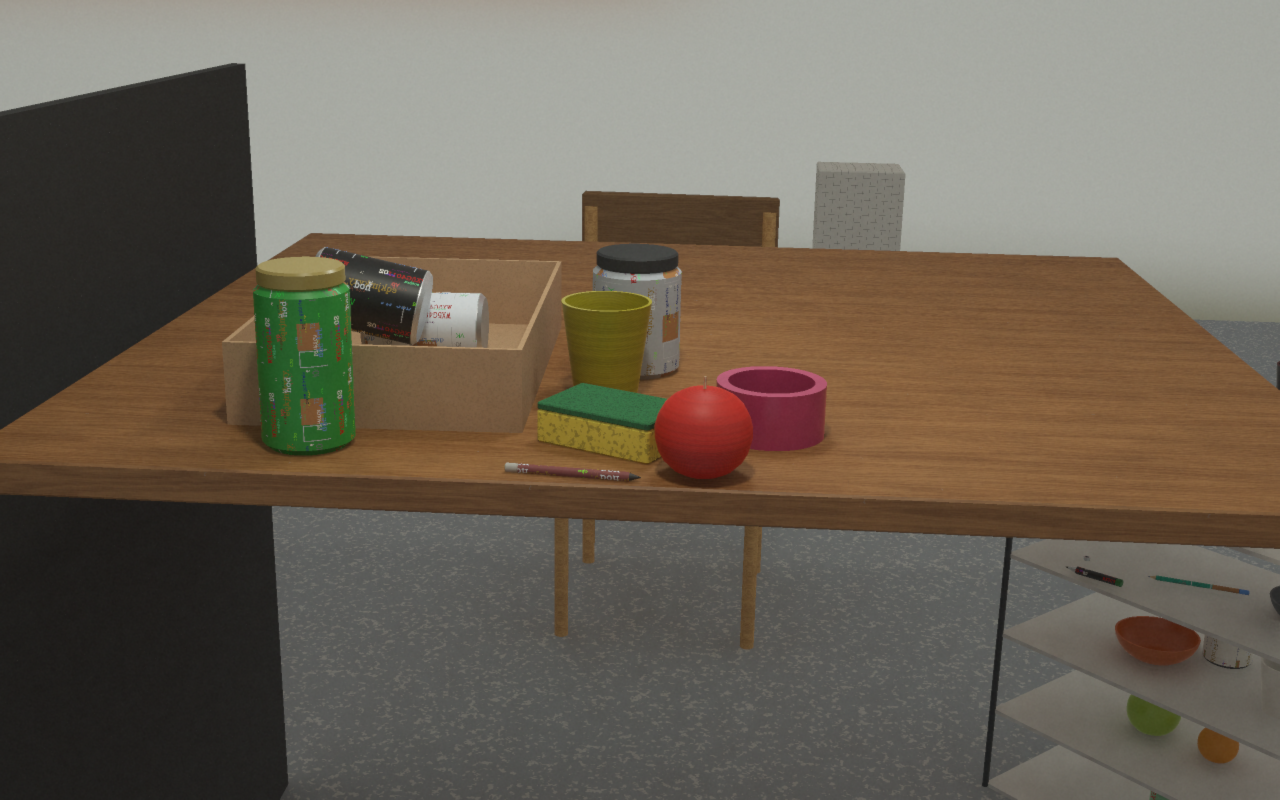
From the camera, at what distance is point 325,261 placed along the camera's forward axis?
121.3 cm

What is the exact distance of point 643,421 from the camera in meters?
1.20

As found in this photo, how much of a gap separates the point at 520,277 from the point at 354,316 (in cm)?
27.3

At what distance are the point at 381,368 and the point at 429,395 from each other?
47 mm

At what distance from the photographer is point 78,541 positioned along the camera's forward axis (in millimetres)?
1619

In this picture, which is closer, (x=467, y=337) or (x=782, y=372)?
(x=782, y=372)

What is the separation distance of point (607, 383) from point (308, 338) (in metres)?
0.29

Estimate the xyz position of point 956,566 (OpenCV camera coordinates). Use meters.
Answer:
(0.729, 0.384, 3.372)

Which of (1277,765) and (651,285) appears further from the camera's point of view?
(1277,765)

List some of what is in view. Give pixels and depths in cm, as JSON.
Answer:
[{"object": "jar", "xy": [304, 355], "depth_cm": 118.1}]

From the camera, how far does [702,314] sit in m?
1.71

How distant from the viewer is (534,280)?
1.62 m

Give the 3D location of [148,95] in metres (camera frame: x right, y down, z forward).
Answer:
(-0.592, -0.367, 1.764)

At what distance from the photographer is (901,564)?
337.8 centimetres

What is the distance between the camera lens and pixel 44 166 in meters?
1.51

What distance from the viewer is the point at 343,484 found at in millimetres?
1172

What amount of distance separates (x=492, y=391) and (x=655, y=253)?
25.9 cm

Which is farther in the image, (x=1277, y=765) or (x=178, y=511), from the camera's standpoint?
(x=1277, y=765)
